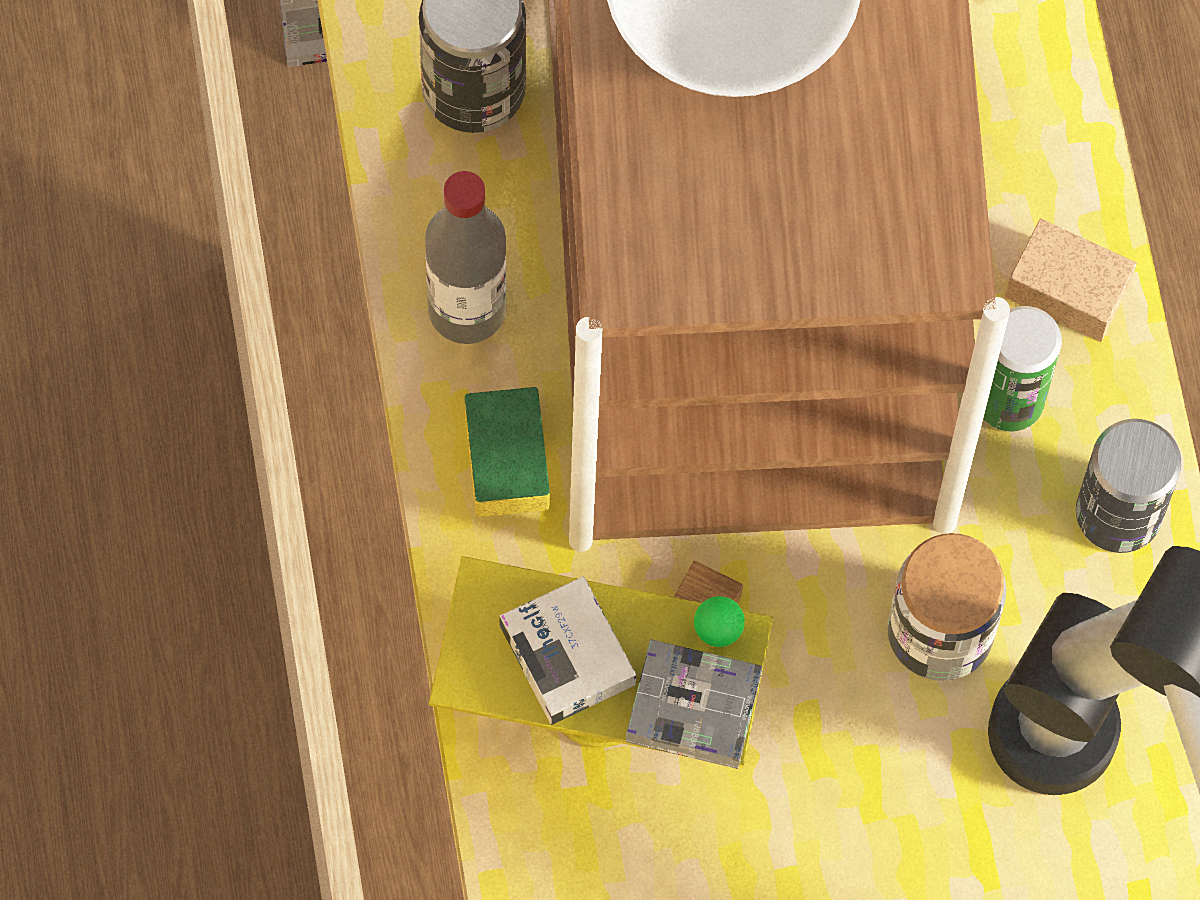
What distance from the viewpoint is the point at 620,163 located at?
3.471 meters

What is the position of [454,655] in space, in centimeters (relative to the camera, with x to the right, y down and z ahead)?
(-10.6, 15.0, 371.3)

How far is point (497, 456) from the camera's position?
12.533 ft

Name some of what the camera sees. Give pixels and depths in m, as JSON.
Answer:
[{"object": "bottle", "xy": [466, 263], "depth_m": 3.753}]

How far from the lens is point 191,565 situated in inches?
187.84

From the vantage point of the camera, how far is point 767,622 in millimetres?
3725

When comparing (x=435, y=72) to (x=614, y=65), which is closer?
(x=614, y=65)

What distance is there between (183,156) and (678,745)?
141.6 centimetres

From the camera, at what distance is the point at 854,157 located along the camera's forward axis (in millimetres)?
3476

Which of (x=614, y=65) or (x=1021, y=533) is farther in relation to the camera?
(x=1021, y=533)

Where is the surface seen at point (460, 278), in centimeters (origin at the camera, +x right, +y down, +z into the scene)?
(-10.3, -12.7, 376.9)

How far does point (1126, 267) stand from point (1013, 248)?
0.097 meters

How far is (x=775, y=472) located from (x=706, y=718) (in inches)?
9.94

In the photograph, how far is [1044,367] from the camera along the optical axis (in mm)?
3755

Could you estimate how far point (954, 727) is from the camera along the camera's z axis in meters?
3.796

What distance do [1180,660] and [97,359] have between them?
1.694m

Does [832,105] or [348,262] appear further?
[348,262]

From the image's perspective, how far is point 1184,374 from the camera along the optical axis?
4.853 m
